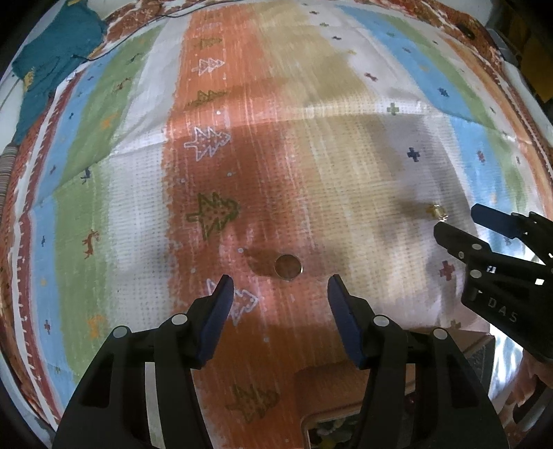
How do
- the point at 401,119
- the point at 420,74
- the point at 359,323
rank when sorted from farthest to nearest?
the point at 420,74 → the point at 401,119 → the point at 359,323

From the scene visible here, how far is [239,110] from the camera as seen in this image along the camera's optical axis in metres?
0.178

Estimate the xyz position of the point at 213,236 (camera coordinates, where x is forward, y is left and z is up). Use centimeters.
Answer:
(15.1, 4.9, -0.7)

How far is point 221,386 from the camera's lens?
0.392ft

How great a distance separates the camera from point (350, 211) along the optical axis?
6.31 inches

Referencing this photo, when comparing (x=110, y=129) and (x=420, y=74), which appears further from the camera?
(x=420, y=74)

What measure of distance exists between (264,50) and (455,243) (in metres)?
0.294

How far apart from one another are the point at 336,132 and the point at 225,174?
0.344 ft

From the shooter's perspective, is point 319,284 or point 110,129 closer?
point 319,284

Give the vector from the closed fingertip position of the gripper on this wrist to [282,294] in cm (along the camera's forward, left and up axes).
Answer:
(1.4, -0.2, -1.2)

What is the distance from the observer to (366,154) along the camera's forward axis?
0.170 meters

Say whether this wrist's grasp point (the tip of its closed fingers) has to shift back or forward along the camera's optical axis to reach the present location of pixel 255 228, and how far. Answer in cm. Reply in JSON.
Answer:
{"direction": "forward", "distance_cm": 2.5}

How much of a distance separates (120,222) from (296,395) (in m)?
0.204

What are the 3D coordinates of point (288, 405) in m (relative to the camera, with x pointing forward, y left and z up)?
(0.121, -0.006, -0.137)

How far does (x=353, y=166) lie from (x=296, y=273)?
0.329ft

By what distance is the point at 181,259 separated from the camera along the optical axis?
145 millimetres

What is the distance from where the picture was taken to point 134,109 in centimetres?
18.1

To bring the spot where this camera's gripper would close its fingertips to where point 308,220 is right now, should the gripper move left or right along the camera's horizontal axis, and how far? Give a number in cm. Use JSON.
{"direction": "right", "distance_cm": 2.1}

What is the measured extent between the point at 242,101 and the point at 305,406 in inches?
10.83

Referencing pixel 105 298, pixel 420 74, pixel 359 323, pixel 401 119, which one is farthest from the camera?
pixel 420 74

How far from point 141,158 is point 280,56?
20.1 centimetres

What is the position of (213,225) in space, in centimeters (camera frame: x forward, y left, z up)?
(15.4, 5.0, 0.2)

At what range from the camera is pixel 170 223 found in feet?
0.497

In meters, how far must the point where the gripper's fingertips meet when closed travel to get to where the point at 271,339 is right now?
0.045

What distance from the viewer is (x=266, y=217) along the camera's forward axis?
0.158 metres

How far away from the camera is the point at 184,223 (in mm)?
152

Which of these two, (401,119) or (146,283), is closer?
(146,283)
